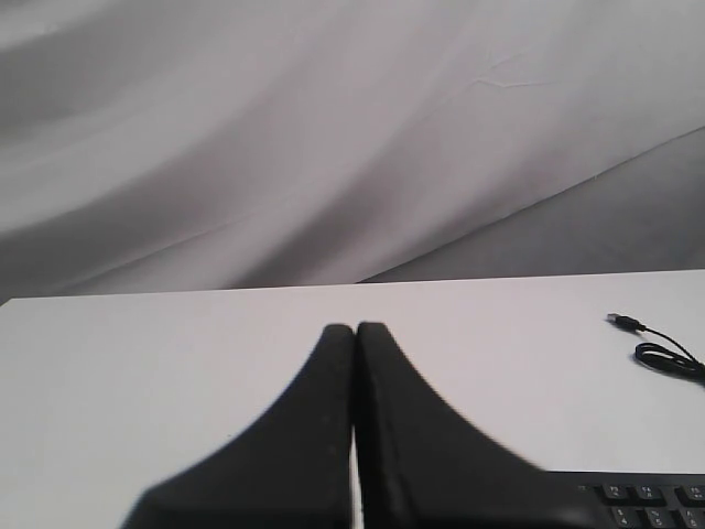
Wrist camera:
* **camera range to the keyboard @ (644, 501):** 25.3 centimeters
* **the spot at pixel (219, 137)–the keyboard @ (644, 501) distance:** 57.4 centimeters
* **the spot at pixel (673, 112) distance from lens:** 64.9 centimeters
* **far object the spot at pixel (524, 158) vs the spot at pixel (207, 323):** the spot at pixel (524, 158)
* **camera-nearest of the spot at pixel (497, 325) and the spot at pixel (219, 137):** the spot at pixel (497, 325)
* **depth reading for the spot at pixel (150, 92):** 66.1 centimeters
